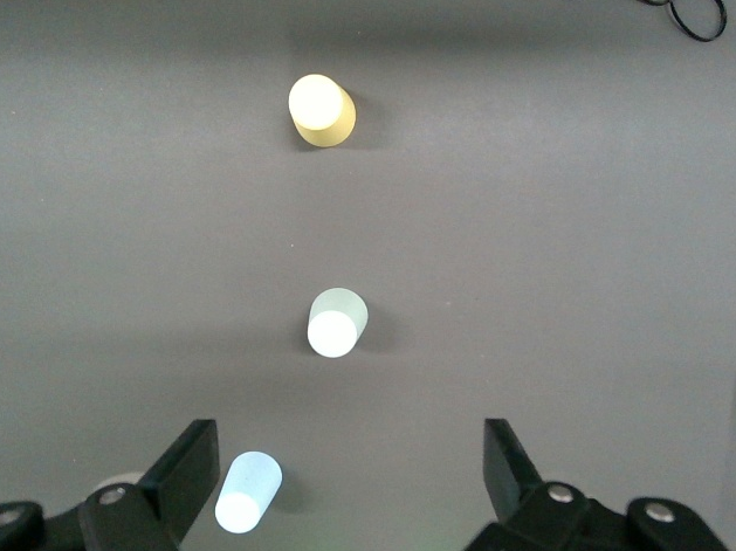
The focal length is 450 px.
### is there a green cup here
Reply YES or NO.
YES

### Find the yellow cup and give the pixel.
(320, 108)

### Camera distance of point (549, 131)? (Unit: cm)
Roughly 55.1 centimetres

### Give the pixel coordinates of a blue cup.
(248, 493)

